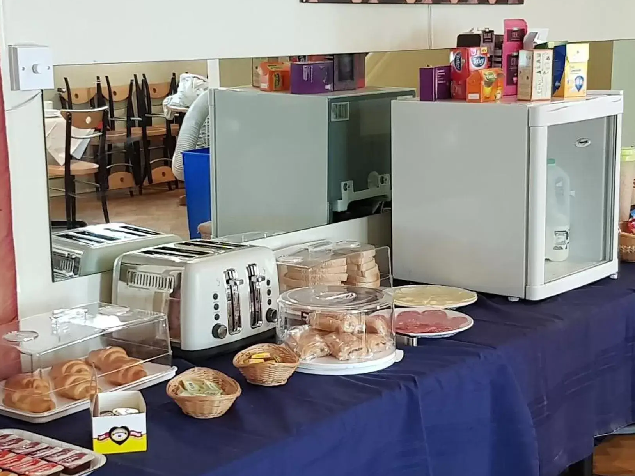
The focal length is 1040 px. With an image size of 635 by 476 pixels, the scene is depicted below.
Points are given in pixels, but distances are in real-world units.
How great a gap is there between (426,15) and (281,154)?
2.01 feet

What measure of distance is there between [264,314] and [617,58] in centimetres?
210

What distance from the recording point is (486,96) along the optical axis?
2574mm

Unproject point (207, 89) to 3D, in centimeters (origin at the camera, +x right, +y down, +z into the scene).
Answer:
(-26, -35, 244)

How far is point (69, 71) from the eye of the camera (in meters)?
2.13

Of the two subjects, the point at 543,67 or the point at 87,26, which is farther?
the point at 543,67

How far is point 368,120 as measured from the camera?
9.25ft

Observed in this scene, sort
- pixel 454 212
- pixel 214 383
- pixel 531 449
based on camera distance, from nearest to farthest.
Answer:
pixel 214 383
pixel 531 449
pixel 454 212

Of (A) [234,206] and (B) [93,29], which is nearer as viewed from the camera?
(B) [93,29]

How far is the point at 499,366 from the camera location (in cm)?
216

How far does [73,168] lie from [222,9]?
53 centimetres

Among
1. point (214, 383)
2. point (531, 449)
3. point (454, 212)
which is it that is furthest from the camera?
point (454, 212)

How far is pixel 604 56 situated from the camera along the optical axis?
372cm

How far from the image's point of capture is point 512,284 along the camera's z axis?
2.52 m

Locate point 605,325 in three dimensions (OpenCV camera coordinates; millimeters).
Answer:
(703, 215, 2542)

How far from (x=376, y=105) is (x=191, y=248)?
0.81 meters

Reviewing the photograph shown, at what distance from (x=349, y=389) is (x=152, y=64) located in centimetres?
87

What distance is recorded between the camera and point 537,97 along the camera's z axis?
2552 millimetres

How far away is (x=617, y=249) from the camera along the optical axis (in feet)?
9.23

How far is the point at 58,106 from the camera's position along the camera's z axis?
2.12 metres

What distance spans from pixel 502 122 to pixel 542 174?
0.51 ft

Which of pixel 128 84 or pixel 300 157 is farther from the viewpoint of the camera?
pixel 300 157

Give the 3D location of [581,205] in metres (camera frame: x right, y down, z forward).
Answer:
(0.72, -0.09, 2.87)
